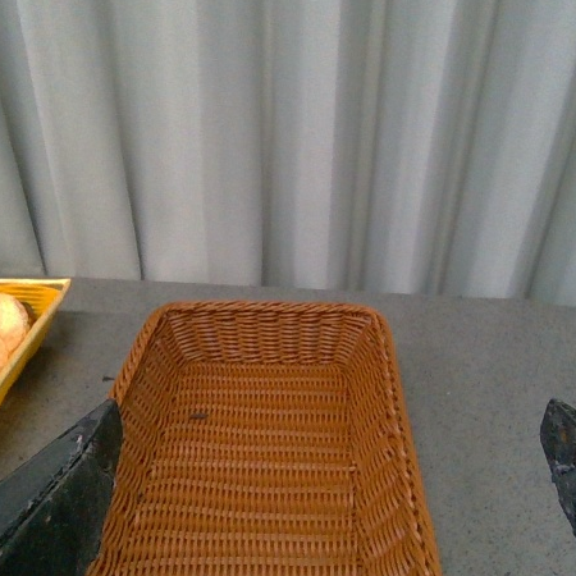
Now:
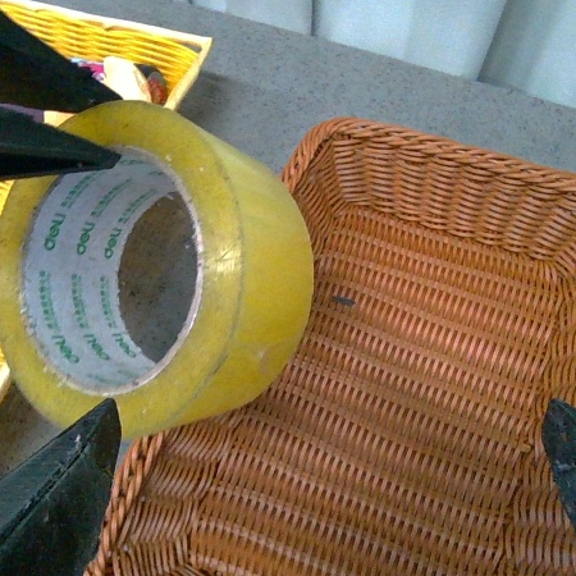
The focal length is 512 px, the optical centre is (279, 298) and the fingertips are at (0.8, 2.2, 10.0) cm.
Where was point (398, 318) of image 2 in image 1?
[241, 416]
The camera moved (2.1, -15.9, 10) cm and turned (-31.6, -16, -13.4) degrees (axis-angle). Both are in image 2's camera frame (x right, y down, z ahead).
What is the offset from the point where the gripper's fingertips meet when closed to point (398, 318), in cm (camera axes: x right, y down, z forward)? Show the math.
In image 1: (241, 416)
Lens distortion: small
With the camera's turn undone = (241, 416) rotated by (31.6, 16, 13.4) degrees = (396, 131)
Parallax in y = 131 - 318 = -187 px
Pixels from centre = 131 - 298 = -167 px
Depth = (focal length * move down - pixels from centre * move ahead) / parallax = (512 * (-15.9) - (-167) * 10) / (-187) = (-8140.8 - (-1670)) / (-187) = -6470.8 / (-187) = 34.6 cm
Right of the camera = (x - centre x) * depth / focal length = (398 - 279) * 34.6 / 512 = 8.0 cm
Down from the camera = (y - centre y) * depth / focal length = (318 - 298) * 34.6 / 512 = 1.4 cm
Offset = (right, down, depth) - fingertips = (8.0, 1.4, 34.6) - (0.8, 2.2, 10.0) = (7.2, -0.8, 24.6) cm
Would closing now pinch that exact spot? no
